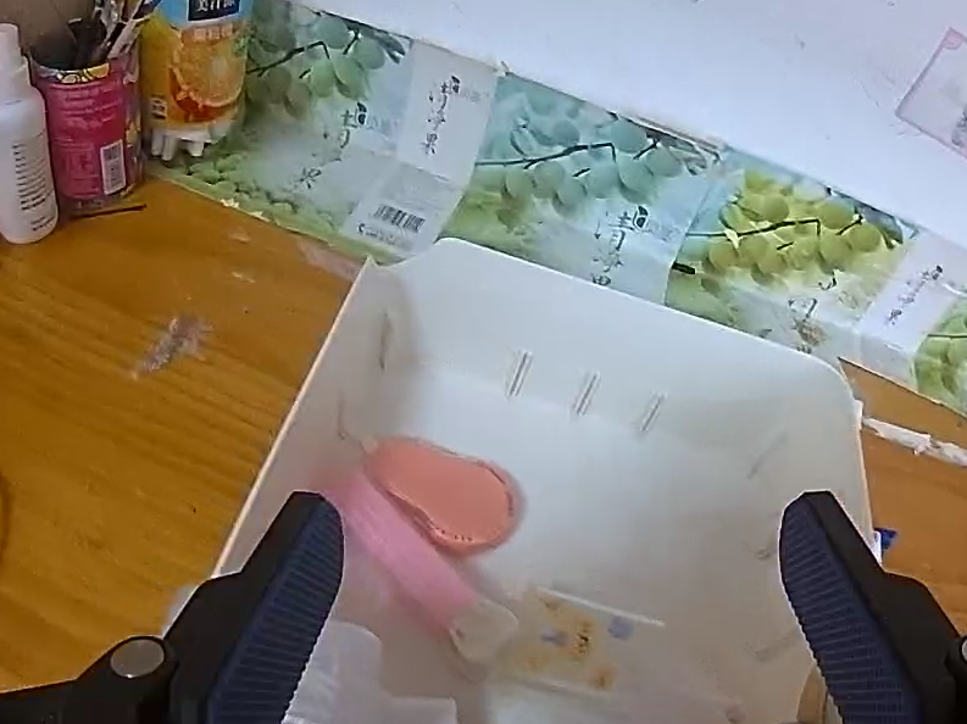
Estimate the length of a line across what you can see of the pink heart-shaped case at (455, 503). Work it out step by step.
True size ~ 7.3 cm
Edge pixels: (364, 473), (518, 525)
Size in the image = sqrt((518 - 364)**2 + (525 - 473)**2) = 163 px
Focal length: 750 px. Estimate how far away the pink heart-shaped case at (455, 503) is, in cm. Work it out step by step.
Depth = focal length * true size / size in the image = 750 * 7.3 / 163 = 33.6 cm
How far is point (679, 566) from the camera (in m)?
0.353
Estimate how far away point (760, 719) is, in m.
0.298
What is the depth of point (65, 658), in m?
0.230
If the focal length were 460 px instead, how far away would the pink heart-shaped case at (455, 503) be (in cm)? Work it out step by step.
Depth = focal length * true size / size in the image = 460 * 7.3 / 163 = 20.6 cm
